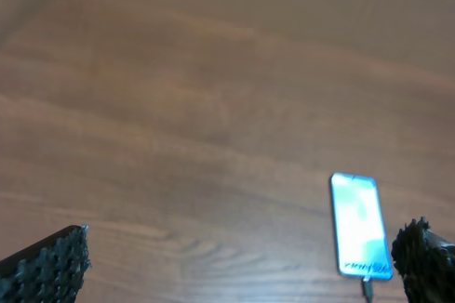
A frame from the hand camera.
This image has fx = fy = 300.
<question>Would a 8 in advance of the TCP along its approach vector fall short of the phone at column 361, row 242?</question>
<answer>yes</answer>
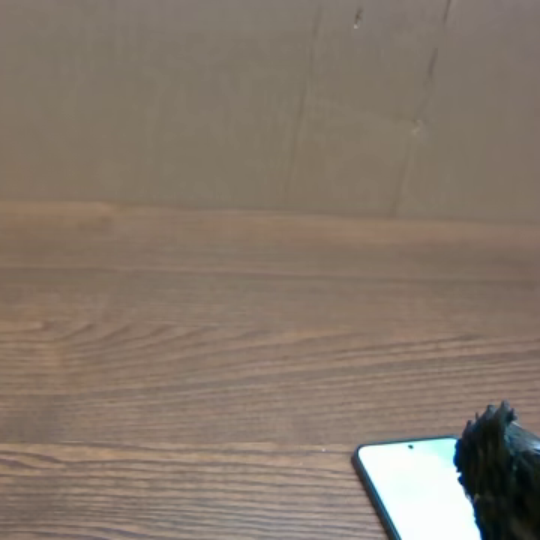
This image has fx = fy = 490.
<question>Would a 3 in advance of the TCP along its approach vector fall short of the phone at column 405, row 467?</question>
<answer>yes</answer>
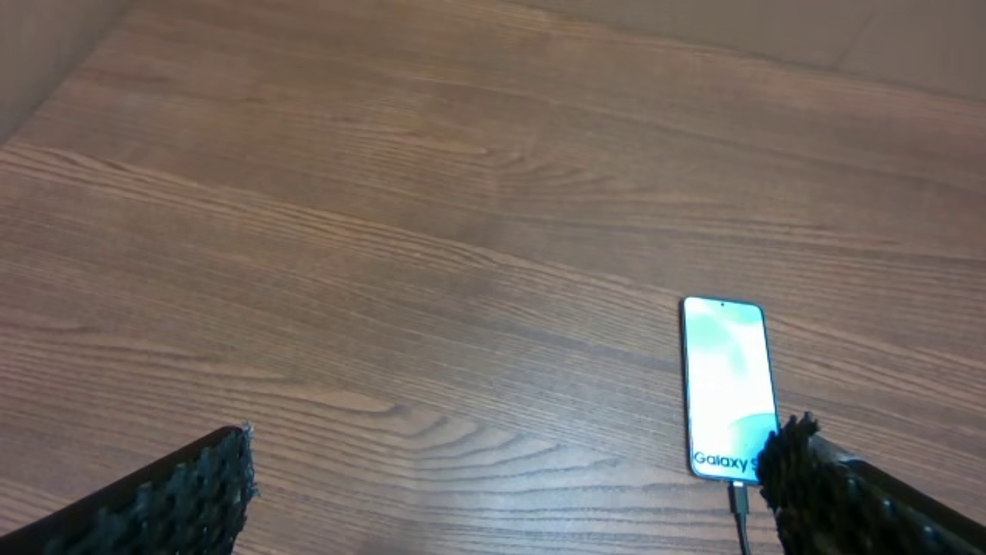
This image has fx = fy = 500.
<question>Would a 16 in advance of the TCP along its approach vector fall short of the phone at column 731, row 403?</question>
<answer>no</answer>
